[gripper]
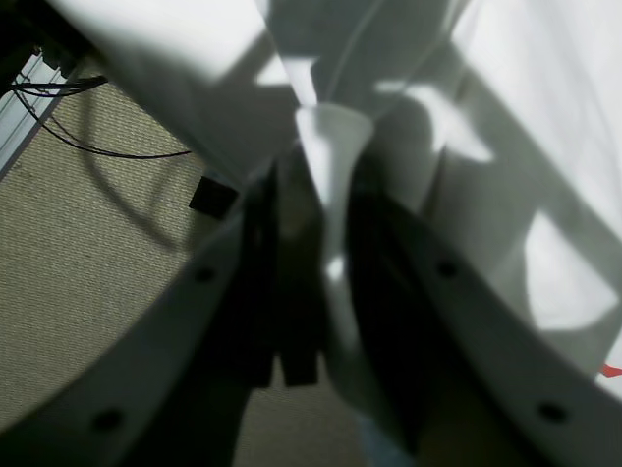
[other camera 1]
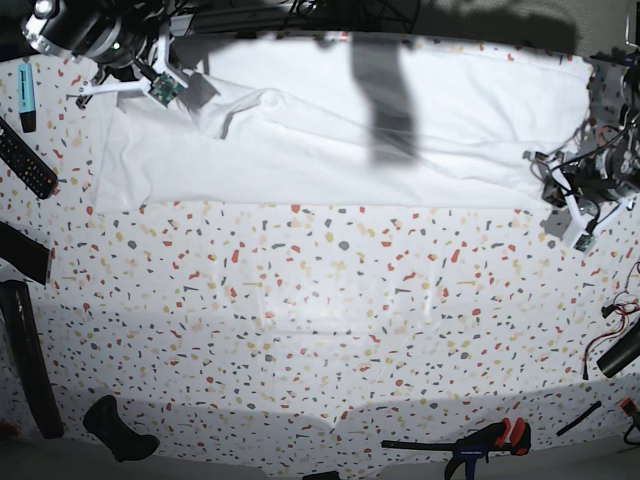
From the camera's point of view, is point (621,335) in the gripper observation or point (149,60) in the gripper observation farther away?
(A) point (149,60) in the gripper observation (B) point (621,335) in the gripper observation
B

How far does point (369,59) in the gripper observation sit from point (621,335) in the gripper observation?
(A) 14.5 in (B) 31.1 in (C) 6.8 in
C

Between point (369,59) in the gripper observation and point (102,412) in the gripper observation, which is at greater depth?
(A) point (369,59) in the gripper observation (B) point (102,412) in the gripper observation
A

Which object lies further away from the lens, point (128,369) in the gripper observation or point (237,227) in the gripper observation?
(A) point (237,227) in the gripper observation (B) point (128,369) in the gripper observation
A

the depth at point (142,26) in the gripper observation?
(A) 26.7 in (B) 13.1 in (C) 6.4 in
C

